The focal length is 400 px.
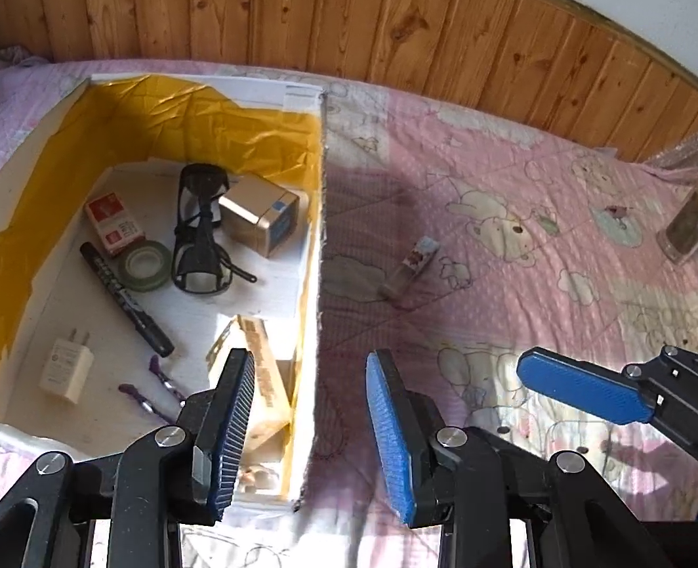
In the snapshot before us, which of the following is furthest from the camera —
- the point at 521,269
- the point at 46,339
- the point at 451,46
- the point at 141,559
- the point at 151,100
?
the point at 451,46

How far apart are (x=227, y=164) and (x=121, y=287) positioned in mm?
153

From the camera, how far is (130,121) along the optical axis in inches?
11.99

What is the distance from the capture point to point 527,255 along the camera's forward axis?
0.394 metres

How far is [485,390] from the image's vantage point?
0.984ft

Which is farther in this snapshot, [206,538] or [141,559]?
[206,538]

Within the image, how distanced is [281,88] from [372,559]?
0.345 metres

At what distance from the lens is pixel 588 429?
29.3 cm

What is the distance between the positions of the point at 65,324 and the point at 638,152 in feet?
2.853

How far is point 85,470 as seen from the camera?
0.066 meters

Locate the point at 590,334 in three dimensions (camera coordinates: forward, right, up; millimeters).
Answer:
(352, 243, -53)

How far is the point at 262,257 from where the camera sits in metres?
0.327

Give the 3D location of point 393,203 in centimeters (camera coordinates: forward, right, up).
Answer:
(39.6, 4.5, 7.9)

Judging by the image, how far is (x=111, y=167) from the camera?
33.9cm

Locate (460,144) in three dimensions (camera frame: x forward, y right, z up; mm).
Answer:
(485, 146, 176)

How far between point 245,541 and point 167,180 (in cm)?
31.2

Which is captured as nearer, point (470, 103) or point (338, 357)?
point (338, 357)

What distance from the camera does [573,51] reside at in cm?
45.4

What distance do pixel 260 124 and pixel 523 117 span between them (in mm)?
446

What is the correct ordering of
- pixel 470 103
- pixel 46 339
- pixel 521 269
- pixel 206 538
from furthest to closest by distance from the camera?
pixel 470 103
pixel 521 269
pixel 46 339
pixel 206 538

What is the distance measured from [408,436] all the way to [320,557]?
0.192 meters

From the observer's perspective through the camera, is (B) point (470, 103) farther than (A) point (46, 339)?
Yes

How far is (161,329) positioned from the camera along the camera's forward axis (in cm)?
26.7
